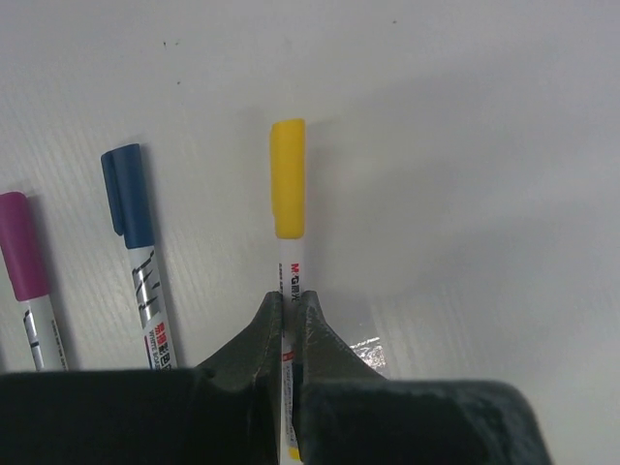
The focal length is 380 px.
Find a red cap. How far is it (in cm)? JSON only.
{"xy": [17, 234], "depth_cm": 14.6}
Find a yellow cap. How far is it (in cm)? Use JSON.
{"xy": [287, 133], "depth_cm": 12.7}
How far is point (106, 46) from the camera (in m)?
0.15
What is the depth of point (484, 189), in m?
0.17
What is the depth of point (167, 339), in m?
0.15
